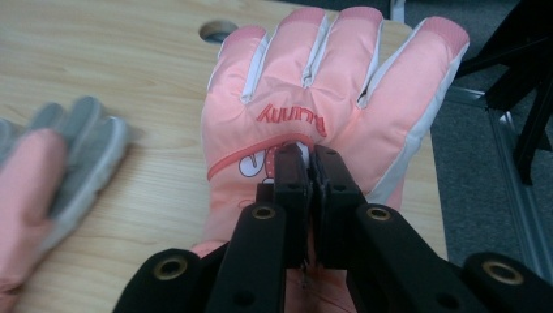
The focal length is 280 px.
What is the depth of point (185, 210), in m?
0.230
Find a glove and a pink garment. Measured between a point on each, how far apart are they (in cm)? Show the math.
Glove: pixel (300, 88), depth ≈ 14.4 cm
Pink garment: pixel (31, 174), depth ≈ 18.1 cm
Offset in the image plane ≈ 17.6 cm
Depth offset = 18.1 - 14.4 = 3.7 cm
Straight-line distance = sqrt(offset in the image plane^2 + depth offset^2) = sqrt(17.6^2 + 3.7^2) = 18.0 cm
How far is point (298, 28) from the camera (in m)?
0.164
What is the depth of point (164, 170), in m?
0.247
